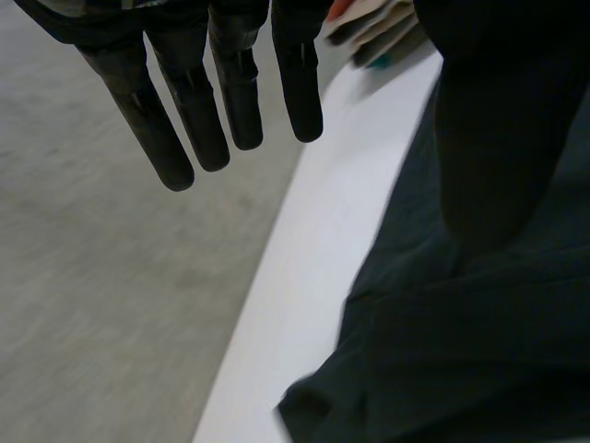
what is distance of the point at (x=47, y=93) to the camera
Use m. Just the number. 0.574
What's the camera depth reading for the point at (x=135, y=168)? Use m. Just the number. 0.614
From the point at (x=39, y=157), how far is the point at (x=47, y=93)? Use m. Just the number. 0.113
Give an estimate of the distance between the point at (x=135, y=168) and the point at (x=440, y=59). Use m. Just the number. 0.496
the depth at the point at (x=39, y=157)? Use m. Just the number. 0.542
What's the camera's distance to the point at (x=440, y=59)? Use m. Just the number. 0.460
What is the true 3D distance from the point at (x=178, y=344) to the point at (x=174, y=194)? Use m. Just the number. 0.253
